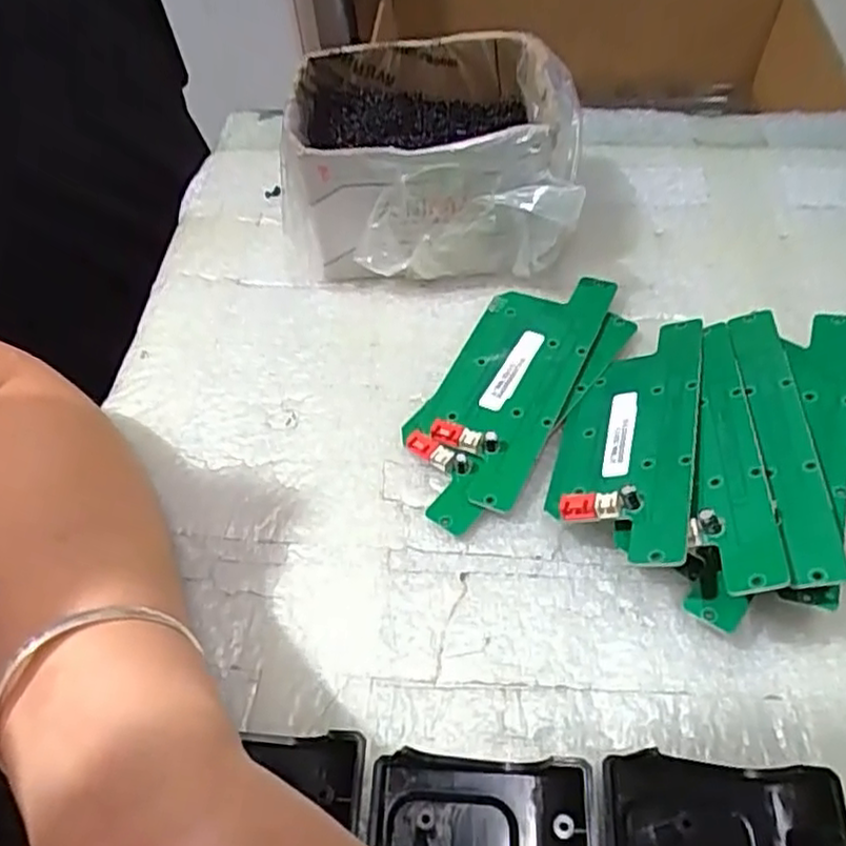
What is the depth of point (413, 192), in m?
0.338
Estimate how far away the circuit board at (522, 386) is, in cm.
33.2
